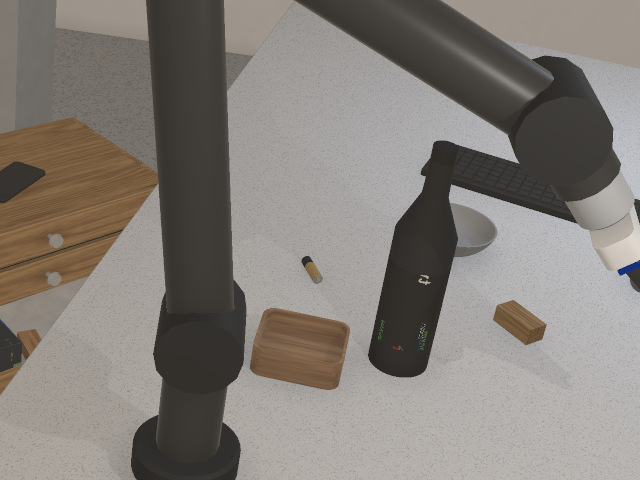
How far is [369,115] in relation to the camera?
85.12 inches

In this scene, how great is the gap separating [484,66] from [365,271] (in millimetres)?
695

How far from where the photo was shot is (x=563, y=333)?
1631 mm

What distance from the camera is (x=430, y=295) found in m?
1.430

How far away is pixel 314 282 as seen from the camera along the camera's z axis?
5.384 ft

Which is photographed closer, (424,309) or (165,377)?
(165,377)

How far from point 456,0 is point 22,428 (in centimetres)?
313.7

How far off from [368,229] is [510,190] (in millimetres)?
286

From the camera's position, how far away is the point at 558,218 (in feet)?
6.316

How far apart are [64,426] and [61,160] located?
47.66 inches

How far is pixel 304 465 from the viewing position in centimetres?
131.8

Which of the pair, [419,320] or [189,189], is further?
[419,320]

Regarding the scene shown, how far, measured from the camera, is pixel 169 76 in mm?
1027

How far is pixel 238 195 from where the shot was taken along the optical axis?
5.996ft

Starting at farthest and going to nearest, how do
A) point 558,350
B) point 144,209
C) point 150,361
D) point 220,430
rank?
point 144,209 > point 558,350 > point 150,361 > point 220,430

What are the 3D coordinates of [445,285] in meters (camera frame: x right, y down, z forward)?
(0.150, 0.055, 1.442)

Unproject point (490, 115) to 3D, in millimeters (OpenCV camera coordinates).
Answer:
(150, -109, 1058)
